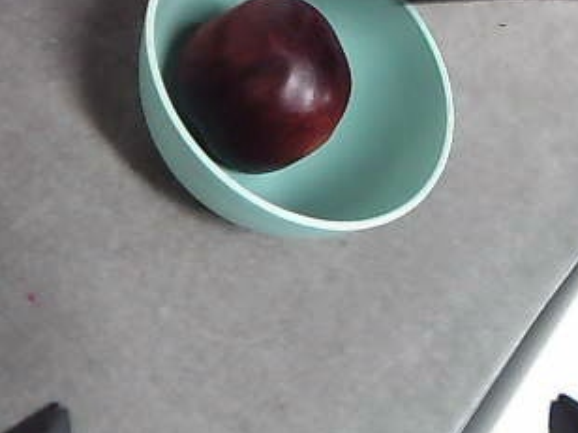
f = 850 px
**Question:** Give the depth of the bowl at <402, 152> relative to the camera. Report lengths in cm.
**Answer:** about 33.4 cm

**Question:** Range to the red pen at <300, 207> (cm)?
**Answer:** I can't find the red pen in this picture.

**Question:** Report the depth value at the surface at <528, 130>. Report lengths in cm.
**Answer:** about 41.8 cm

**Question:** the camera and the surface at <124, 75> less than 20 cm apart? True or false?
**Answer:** false

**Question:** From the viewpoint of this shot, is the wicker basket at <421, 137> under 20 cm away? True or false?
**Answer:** I don't see a wicker basket.

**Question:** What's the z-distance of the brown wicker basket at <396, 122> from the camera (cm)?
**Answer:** The camera can't see the brown wicker basket from here.

